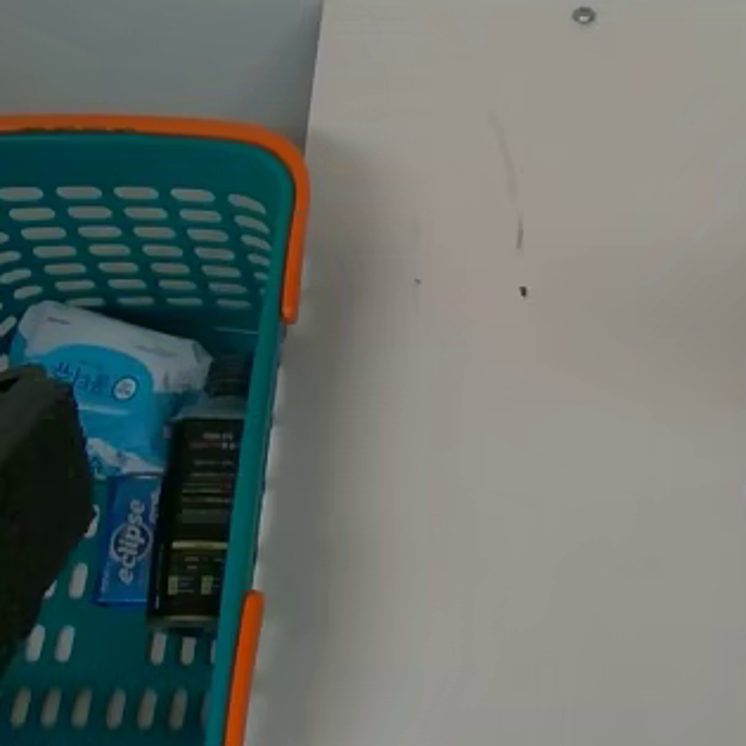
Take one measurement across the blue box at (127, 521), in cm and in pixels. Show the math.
Actual size: about 7.6 cm
Edges: (120, 604), (132, 476)
Size in pixels = sqrt((132 - 120)^2 + (604 - 476)^2) = 129 px
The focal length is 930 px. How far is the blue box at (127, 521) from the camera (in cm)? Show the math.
Depth = focal length * actual size / size in pixels = 930 * 7.6 / 129 = 54.8 cm
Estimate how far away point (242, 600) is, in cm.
36.5
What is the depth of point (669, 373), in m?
0.480
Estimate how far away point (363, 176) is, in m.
0.535
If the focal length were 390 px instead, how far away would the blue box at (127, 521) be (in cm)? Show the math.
Depth = focal length * actual size / size in pixels = 390 * 7.6 / 129 = 23.0 cm
